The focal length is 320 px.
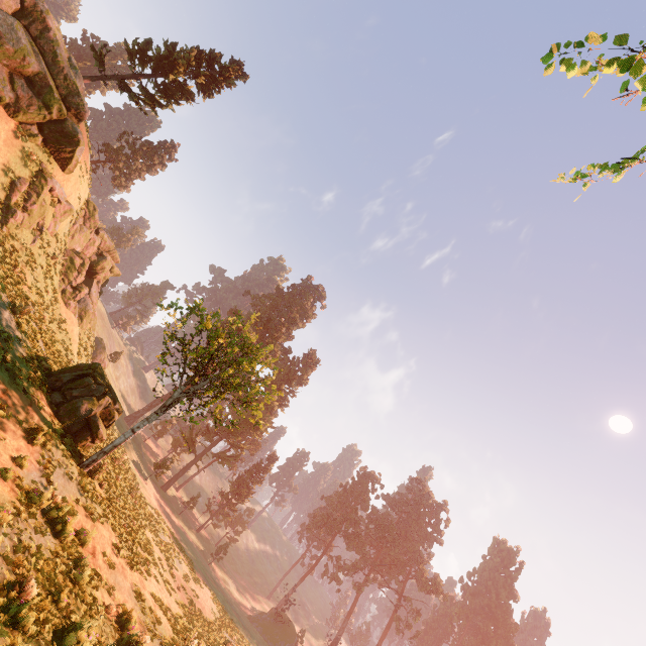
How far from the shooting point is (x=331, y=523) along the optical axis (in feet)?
188

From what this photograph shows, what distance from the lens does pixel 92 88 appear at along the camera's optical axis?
6712cm

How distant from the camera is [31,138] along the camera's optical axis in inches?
698

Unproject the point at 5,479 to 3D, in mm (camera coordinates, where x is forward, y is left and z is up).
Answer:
(8602, 8454, -4180)

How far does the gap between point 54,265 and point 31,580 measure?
70.2 ft

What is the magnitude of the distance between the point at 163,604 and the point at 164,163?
203 ft

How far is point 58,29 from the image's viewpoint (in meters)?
18.5

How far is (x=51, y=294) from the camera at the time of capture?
22.3 m

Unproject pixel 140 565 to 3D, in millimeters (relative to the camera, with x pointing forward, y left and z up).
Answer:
(15656, 8831, -11767)

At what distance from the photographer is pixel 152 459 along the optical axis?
5366 cm

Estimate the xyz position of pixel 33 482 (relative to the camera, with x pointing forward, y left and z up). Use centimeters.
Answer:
(990, 886, -490)

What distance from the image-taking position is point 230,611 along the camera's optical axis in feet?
105

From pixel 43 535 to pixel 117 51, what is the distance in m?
94.0

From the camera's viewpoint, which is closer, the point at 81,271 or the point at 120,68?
the point at 81,271

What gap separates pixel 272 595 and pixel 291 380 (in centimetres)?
4460

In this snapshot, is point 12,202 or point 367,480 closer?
point 12,202

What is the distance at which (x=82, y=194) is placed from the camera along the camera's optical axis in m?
23.5

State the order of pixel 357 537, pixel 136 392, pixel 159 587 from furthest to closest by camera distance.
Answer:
1. pixel 136 392
2. pixel 357 537
3. pixel 159 587

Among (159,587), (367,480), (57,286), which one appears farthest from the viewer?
(367,480)

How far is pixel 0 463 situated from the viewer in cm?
895

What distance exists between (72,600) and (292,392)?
50219 mm

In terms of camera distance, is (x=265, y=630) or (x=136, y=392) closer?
(x=265, y=630)

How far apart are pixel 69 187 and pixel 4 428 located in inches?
713
